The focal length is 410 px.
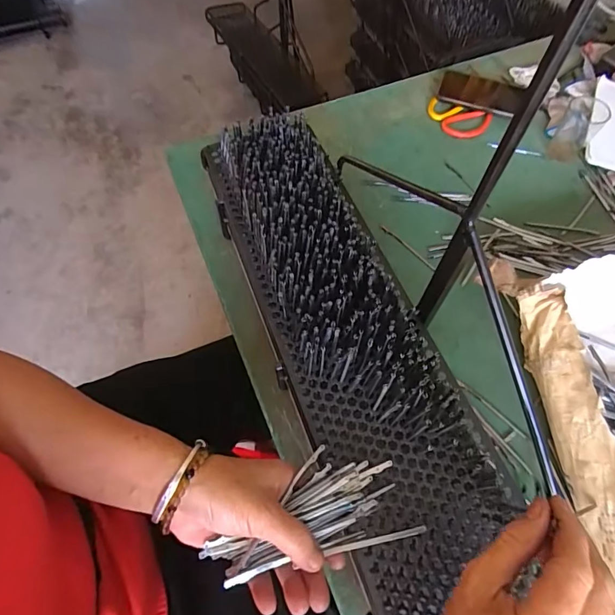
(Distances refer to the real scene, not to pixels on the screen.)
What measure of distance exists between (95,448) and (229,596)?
21.0 cm

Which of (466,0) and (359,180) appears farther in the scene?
(466,0)

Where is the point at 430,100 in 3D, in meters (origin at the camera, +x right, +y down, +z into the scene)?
(0.213, -0.357, 0.669)

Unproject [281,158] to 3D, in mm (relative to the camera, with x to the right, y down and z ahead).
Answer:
(-28, -169, 455)

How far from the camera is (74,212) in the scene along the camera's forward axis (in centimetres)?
139.2

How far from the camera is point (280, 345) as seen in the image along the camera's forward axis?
40.3cm

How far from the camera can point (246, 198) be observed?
1.450 ft

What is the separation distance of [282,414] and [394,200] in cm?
34.2

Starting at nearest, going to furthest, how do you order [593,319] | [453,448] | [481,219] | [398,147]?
1. [453,448]
2. [593,319]
3. [481,219]
4. [398,147]

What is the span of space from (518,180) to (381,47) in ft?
3.16

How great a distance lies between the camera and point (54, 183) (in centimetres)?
146.1

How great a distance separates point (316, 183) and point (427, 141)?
33.3 cm

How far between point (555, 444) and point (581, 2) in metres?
0.40

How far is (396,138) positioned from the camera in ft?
2.20

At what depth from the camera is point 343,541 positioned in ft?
1.06

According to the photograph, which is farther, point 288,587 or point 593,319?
point 593,319

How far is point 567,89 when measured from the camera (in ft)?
2.15

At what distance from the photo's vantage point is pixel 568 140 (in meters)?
0.61

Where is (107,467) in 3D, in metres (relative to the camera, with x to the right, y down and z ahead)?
(-0.139, 0.111, 0.311)

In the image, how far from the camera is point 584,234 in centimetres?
55.1

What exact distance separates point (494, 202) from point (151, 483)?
21.81 inches

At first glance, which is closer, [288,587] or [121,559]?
[288,587]

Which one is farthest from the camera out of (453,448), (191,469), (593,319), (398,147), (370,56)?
(370,56)
